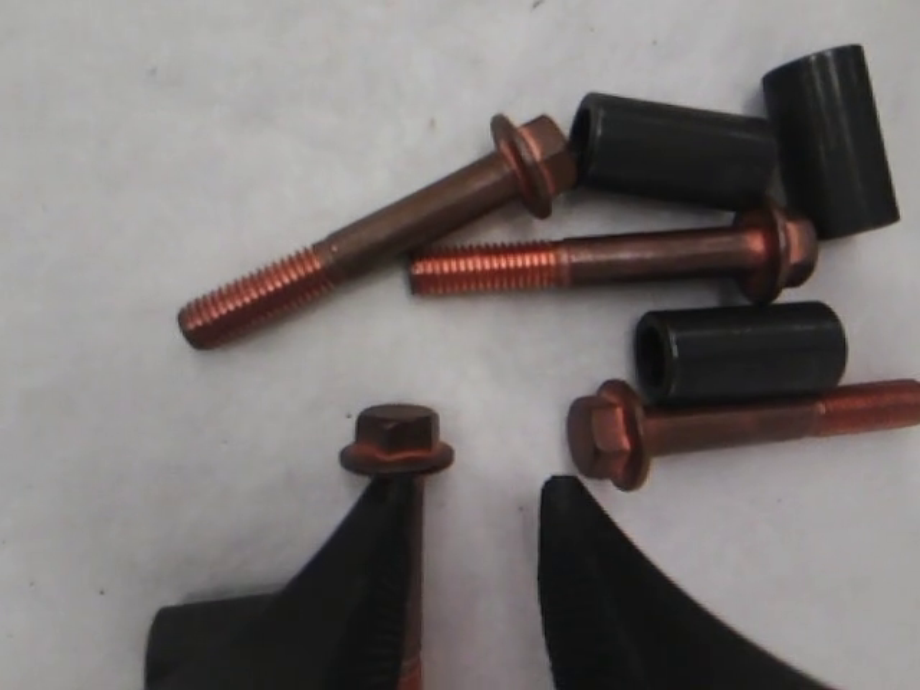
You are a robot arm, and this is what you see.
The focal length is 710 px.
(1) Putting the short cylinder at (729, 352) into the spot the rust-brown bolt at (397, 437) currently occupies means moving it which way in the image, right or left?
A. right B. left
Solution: B
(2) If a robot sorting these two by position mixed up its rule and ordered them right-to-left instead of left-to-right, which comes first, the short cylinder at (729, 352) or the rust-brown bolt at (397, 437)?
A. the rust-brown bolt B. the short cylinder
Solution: B
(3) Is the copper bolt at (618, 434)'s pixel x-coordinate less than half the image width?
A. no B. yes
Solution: A
